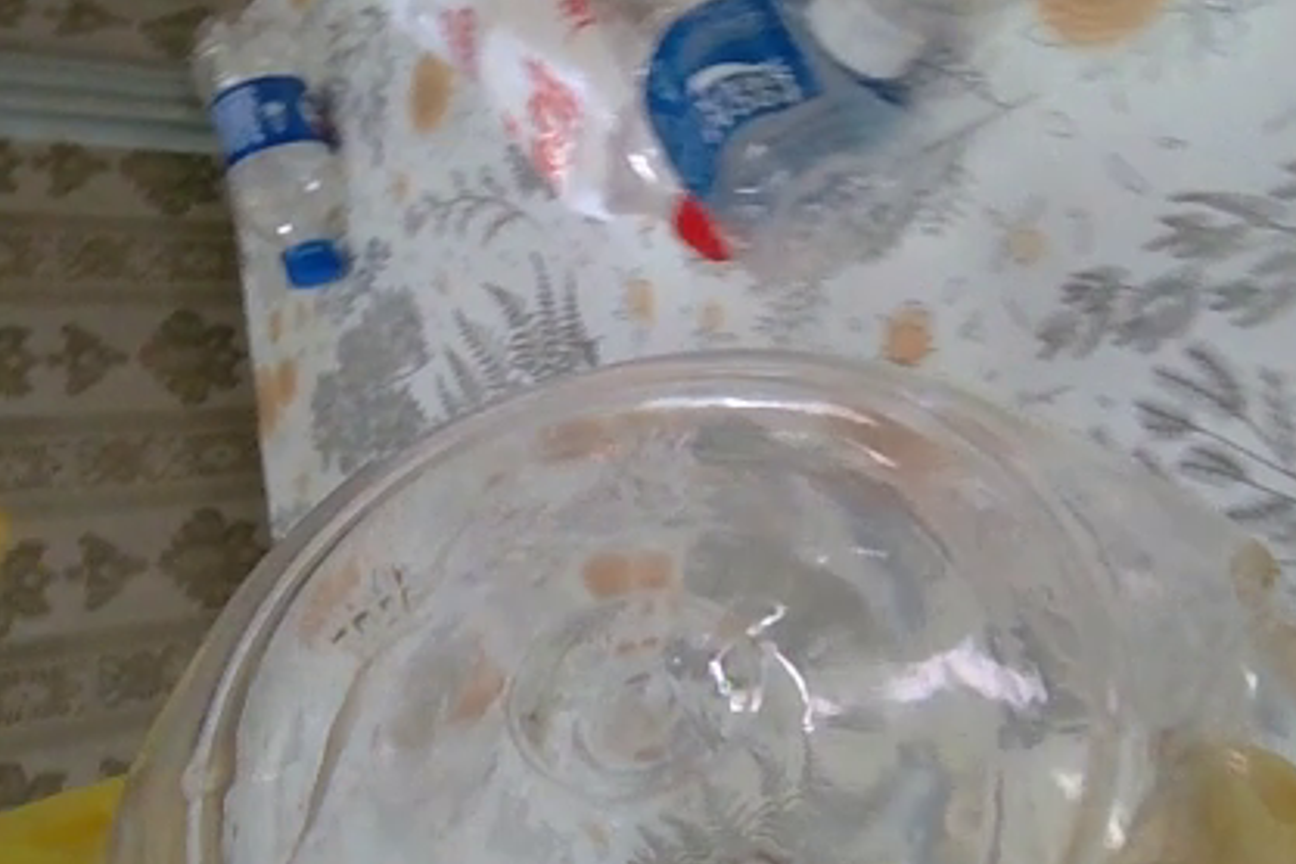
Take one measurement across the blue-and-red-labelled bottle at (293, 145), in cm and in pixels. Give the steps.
Actual span ≈ 6.0 cm
Edge pixels: (226, 164), (334, 135)
Apparent span = √((334 − 226)² + (164 − 135)²) = 112 px
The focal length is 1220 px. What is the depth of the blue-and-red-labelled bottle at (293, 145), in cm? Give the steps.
Distance from the camera = focal length × actual span ÷ apparent span = 1220 × 6.0 ÷ 112 = 65.4 cm
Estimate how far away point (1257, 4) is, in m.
0.284
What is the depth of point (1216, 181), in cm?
29.2
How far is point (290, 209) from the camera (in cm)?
66.3
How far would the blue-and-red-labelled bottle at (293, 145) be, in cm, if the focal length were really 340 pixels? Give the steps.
Distance from the camera = focal length × actual span ÷ apparent span = 340 × 6.0 ÷ 112 = 18.2 cm
